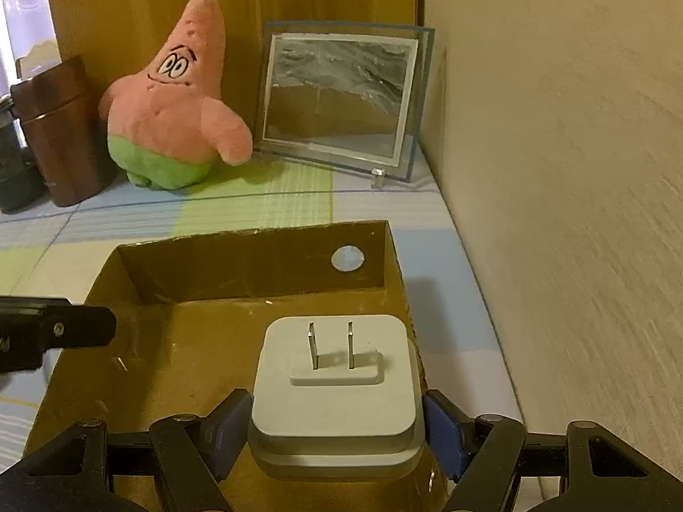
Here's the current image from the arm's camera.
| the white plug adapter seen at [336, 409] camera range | 4.8 inches. |
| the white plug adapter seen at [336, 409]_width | 2.0 inches. |
